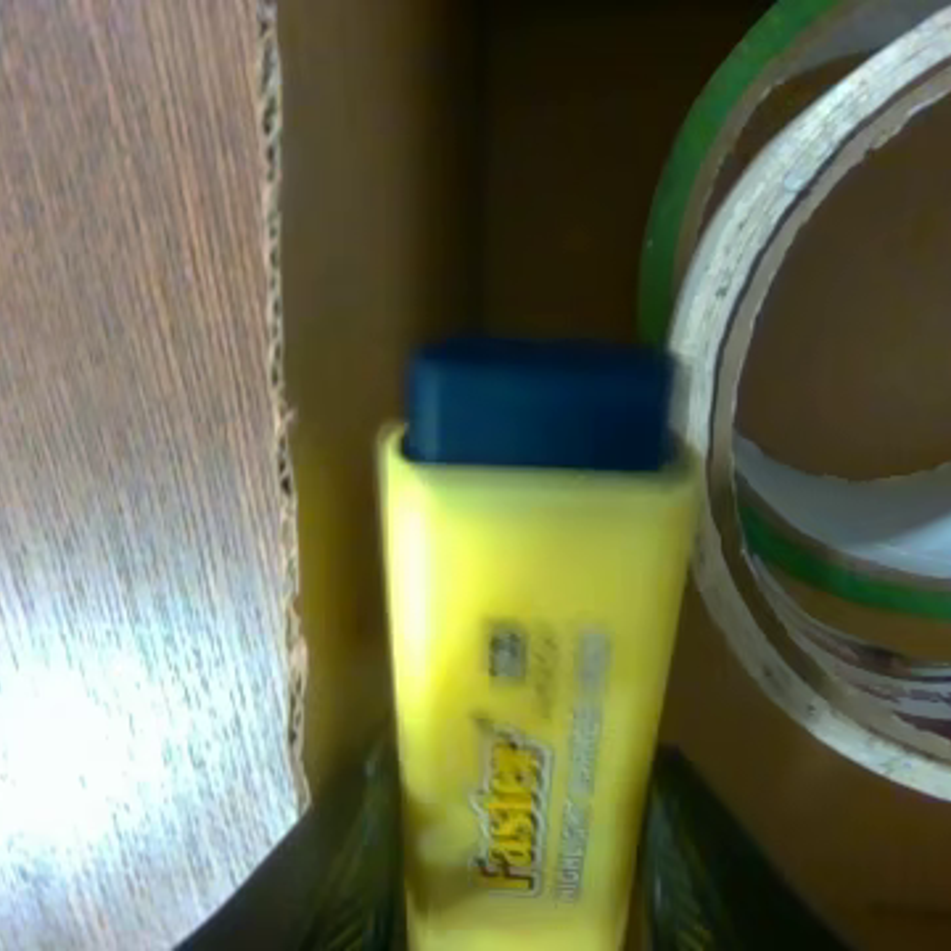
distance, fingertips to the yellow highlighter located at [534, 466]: 45 mm
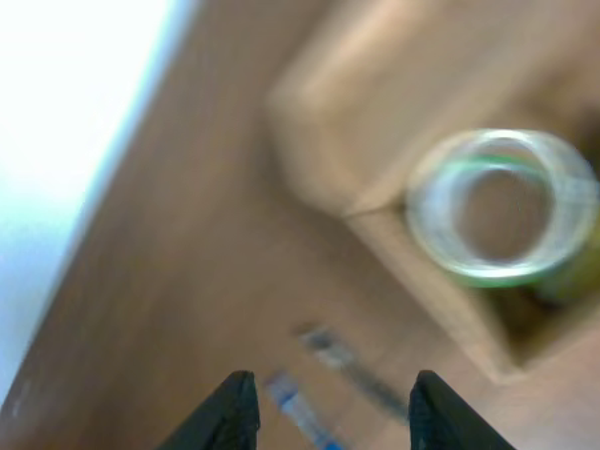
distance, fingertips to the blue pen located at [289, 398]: 357 mm
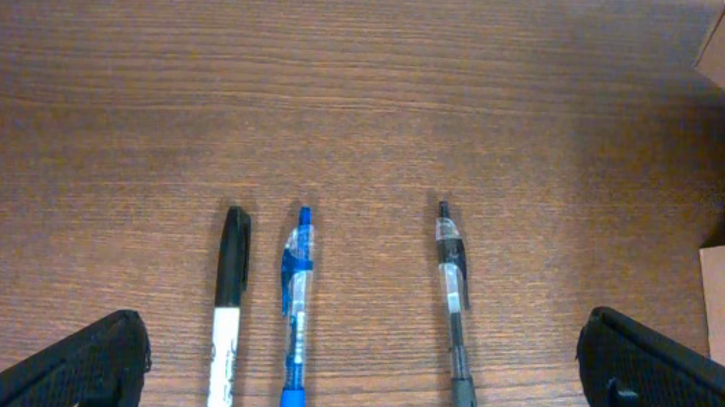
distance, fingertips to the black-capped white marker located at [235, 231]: 150 mm
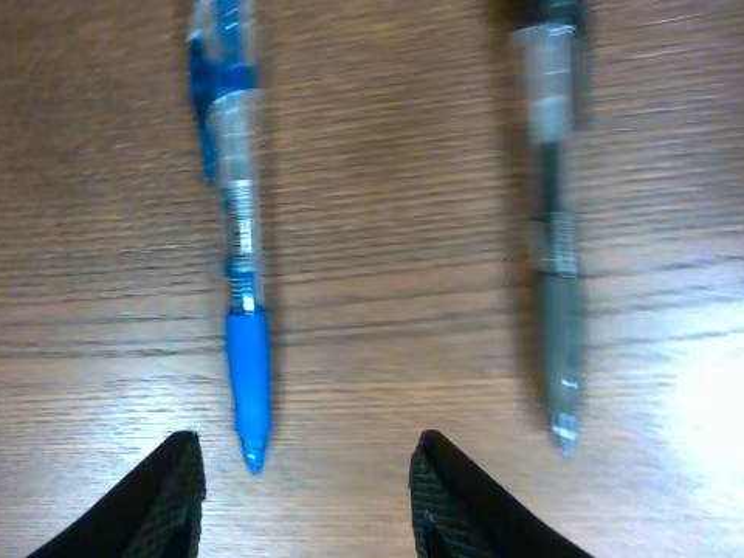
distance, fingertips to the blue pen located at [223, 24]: 97 mm
